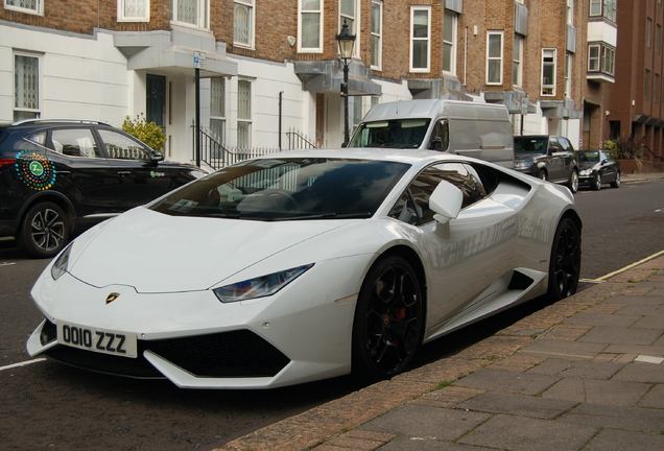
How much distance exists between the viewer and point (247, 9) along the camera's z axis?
21969mm

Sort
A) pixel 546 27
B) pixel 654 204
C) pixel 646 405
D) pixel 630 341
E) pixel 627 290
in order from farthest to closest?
pixel 546 27 > pixel 654 204 > pixel 627 290 > pixel 630 341 > pixel 646 405

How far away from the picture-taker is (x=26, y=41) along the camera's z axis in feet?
52.6

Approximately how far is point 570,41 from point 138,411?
45.4 m

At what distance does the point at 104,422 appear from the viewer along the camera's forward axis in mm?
3830

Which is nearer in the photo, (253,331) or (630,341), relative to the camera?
(253,331)

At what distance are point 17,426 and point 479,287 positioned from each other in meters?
3.07

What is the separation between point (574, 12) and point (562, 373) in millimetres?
46159

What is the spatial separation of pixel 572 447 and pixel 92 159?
8.98 m

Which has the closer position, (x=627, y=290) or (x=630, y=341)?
(x=630, y=341)

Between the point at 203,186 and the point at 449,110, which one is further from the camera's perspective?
the point at 449,110

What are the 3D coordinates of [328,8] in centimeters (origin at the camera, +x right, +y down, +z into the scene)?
(-11, -658, 2406)

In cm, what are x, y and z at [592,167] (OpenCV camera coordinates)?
(954, -212, 2902)

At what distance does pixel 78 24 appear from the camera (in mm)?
17094

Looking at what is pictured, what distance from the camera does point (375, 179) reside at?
201 inches

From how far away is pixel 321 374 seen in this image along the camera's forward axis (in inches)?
159

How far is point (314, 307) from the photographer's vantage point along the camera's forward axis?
3.99 m

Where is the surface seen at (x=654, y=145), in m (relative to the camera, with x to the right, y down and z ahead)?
(25.14, -6.23, 61.81)

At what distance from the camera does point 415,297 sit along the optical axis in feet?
15.4

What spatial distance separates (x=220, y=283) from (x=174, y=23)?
15.9 meters

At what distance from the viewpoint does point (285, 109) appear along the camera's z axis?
76.9ft

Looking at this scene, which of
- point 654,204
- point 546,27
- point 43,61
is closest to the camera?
point 43,61

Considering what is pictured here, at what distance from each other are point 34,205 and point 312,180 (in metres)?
6.18
